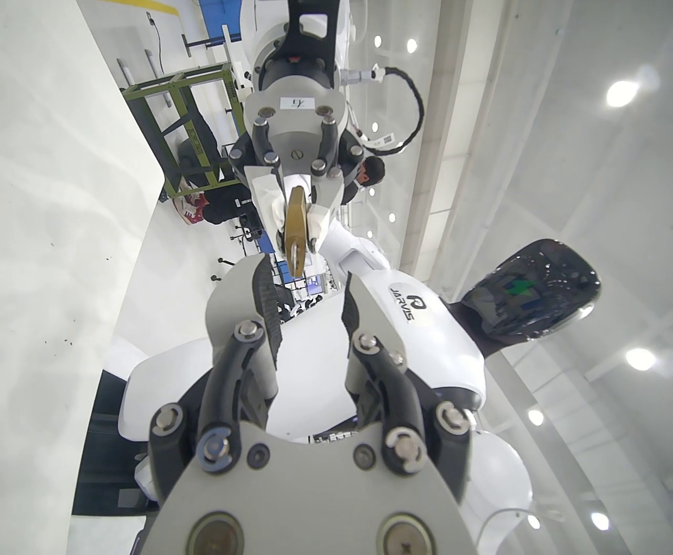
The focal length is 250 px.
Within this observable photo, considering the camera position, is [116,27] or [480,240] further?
[480,240]

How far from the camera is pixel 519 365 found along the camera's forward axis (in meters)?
3.630

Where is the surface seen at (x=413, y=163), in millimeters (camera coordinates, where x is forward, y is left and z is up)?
(4400, -1687, 2071)

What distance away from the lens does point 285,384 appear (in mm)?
406

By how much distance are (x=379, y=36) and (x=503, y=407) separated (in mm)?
6488

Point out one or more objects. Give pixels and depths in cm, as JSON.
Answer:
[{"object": "key", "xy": [297, 261], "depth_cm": 14.7}]

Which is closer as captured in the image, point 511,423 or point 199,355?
point 199,355

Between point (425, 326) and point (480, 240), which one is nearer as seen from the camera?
point (425, 326)

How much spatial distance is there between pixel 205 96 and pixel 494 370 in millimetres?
5703

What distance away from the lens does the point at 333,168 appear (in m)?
0.175

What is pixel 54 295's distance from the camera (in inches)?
11.17

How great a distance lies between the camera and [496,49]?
8.870 feet

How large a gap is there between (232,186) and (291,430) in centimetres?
211.7

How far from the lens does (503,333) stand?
46.9 cm

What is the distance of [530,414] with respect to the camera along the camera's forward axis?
11.265ft

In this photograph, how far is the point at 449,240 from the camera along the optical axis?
4476 millimetres

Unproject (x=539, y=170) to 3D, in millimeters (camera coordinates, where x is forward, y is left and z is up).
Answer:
(2792, -2601, 1296)

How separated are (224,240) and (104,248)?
322.9 centimetres
